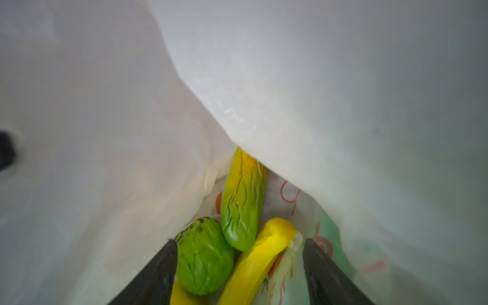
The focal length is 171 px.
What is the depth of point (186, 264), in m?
0.170
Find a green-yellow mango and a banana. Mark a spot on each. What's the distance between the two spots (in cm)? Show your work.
Green-yellow mango: at (241, 206), depth ≈ 18.3 cm
Banana: at (263, 258), depth ≈ 17.3 cm
Gap across the image ≈ 5.2 cm
Depth gap = 18.3 - 17.3 = 1.0 cm
Total distance = √(gap across the image² + depth gap²) = √(5.2² + 1.0²) = 5.3 cm
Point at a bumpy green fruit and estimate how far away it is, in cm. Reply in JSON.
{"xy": [205, 261], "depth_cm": 17.0}
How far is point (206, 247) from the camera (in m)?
0.174
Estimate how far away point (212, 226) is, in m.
0.187
